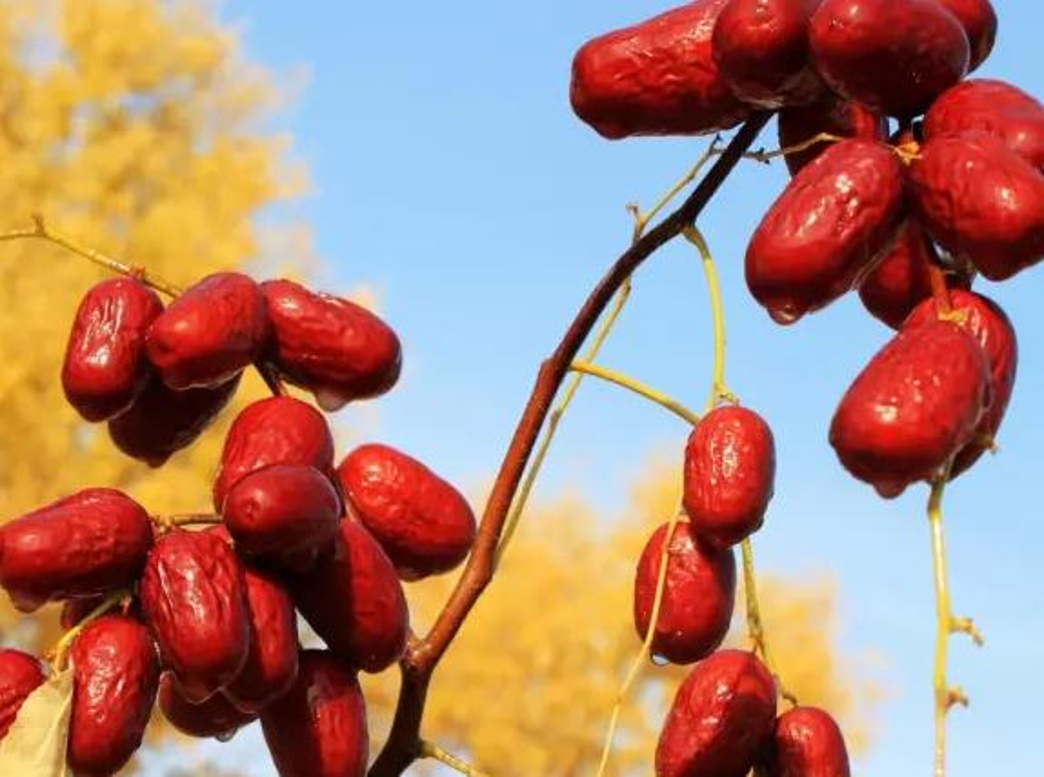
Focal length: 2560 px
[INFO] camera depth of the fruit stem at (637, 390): 573 millimeters
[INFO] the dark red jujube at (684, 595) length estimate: 29 millimeters
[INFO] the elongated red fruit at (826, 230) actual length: 38 millimeters
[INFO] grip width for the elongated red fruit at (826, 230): 22 millimeters
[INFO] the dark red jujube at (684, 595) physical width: 21 millimeters
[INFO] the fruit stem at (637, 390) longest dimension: 31 millimeters
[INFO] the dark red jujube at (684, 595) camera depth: 530 millimeters
